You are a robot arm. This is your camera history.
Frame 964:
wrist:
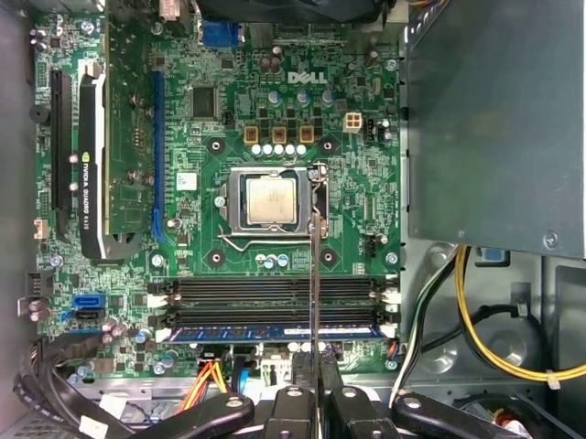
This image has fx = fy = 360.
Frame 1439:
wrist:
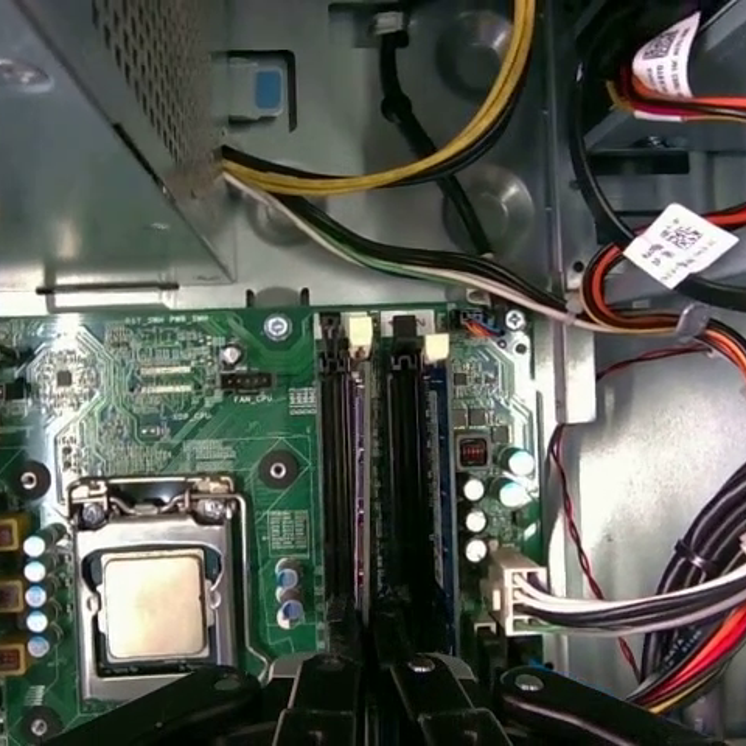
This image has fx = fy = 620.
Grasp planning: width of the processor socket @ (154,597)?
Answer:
30 millimetres
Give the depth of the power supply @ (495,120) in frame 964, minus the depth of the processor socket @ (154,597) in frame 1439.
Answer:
-29 millimetres
